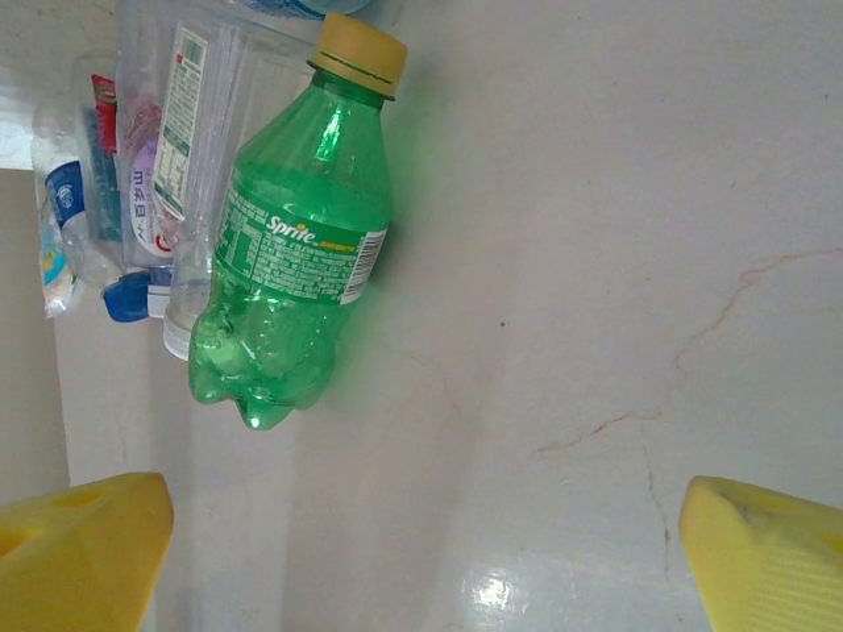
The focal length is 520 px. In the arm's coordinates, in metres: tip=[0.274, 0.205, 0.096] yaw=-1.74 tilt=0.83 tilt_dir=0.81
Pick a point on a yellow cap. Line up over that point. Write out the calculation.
Yellow cap: pixel (356, 52)
Going straight down, the gripper lands at: (612, 419)
Gap right in the image ≈ -0.067 m
Gap up in the image ≈ 0.114 m
Image right, in the arm's axes = (cos(yaw), sin(yaw)) = (cos(-1.74), sin(-1.74)) = (-0.168, -0.986)
Image up, in the arm's axes = (-sin(yaw), cos(yaw)) = (0.986, -0.168)
Move = gap right * image right + gap up * image up = -0.067 * (-0.168, -0.986) + 0.114 * (0.986, -0.168) = (0.124, 0.047) m
Target = tip + move = (0.274, 0.205) + (0.124, 0.047) = (0.398, 0.252) m
Distance to move = sqrt(0.124^2 + 0.047^2) = 0.133 m
Lined up to begin with (within 0.02 m)? 0.133 >= 0.02, so no
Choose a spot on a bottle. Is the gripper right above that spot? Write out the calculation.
Bottle: pixel (308, 204)
Going straight down, the gripper lands at: (612, 419)
Gap right in the image ≈ -0.082 m
Gap up in the image ≈ 0.066 m
Image right, in the arm's axes = (cos(yaw), sin(yaw)) = (cos(-1.74), sin(-1.74)) = (-0.168, -0.986)
Image up, in the arm's axes = (-sin(yaw), cos(yaw)) = (0.986, -0.168)
Move = gap right * image right + gap up * image up = -0.082 * (-0.168, -0.986) + 0.066 * (0.986, -0.168) = (0.079, 0.070) m
Target = tip + move = (0.274, 0.205) + (0.079, 0.070) = (0.353, 0.275) m
Distance to move = sqrt(0.079^2 + 0.070^2) = 0.106 m
Lined up (within 0.02 m)? 0.106 >= 0.02, so no
